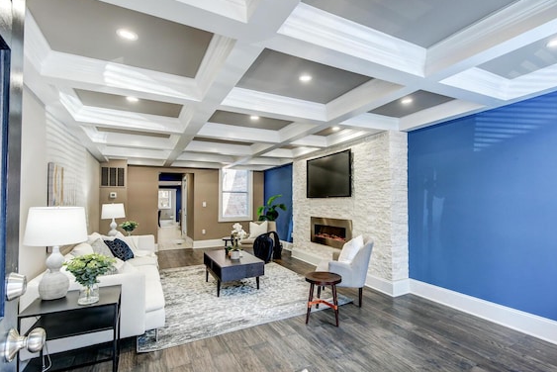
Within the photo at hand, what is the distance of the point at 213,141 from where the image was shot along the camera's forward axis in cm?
609

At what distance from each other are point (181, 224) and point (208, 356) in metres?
9.17

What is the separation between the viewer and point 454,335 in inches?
118

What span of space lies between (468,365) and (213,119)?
4.31 m

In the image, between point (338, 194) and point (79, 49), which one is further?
point (338, 194)

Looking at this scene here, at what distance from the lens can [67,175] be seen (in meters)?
4.16

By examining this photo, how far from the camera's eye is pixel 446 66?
92.5 inches

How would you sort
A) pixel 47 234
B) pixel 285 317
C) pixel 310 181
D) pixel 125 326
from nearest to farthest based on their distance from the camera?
1. pixel 47 234
2. pixel 125 326
3. pixel 285 317
4. pixel 310 181

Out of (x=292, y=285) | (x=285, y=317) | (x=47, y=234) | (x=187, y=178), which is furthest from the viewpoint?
(x=187, y=178)

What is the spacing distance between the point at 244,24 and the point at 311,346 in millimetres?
2917

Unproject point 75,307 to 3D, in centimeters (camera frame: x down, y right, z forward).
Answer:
(96, -159, 227)

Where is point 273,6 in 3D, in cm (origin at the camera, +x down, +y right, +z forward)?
(-104, -3, 164)

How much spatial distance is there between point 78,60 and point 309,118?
2.52 meters

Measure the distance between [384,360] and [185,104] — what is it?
10.9 ft

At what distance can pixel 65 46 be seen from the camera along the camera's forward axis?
7.99 ft

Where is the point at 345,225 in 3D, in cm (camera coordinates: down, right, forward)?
(76, 132, 542)

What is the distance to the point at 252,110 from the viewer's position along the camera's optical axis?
11.4ft

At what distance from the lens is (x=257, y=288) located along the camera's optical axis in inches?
176

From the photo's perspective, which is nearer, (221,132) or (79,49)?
(79,49)

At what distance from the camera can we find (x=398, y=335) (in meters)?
3.02

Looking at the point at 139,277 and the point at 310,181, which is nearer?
the point at 139,277

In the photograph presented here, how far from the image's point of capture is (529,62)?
262 centimetres

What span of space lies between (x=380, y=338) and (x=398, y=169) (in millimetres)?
2582
